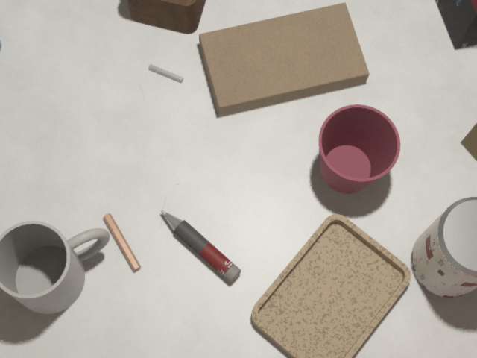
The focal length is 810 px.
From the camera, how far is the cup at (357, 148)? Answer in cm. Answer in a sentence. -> The cup at (357, 148) sits about 85.4 cm away.
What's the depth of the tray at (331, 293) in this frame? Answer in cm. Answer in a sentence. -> It's roughly 80.6 cm from the lens.
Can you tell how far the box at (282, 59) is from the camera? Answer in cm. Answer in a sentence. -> Its depth is about 86.0 cm.
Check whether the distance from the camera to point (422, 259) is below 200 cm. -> yes
